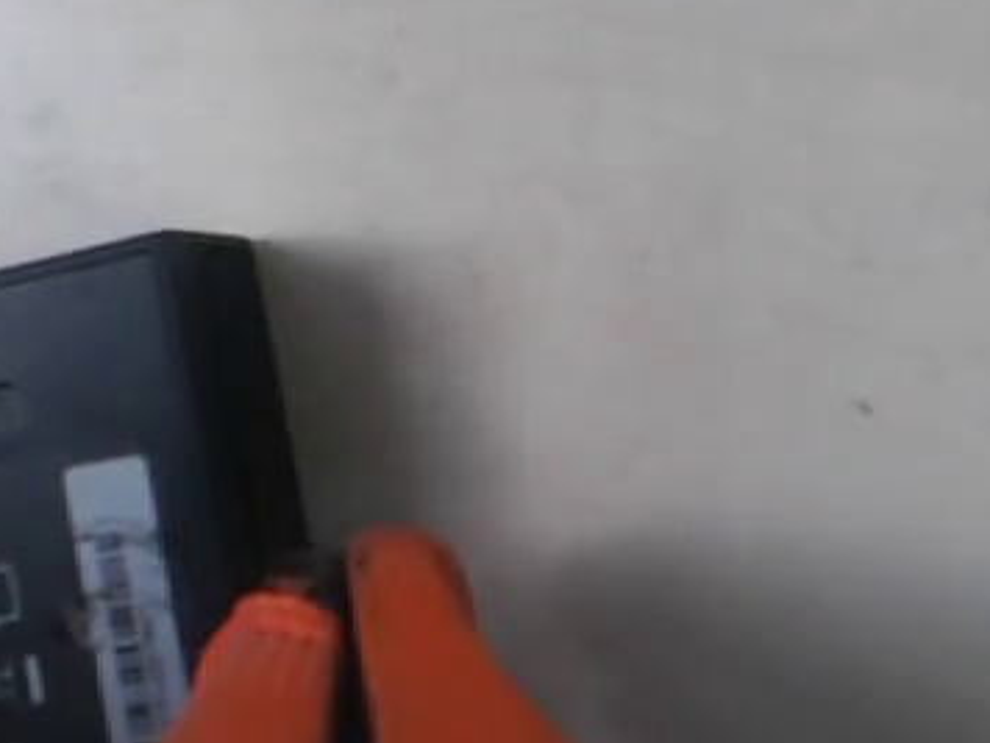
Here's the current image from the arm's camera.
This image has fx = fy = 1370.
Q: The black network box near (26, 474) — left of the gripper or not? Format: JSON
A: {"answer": true}
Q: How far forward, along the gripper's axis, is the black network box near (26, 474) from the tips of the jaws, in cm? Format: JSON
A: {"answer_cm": 1.1}
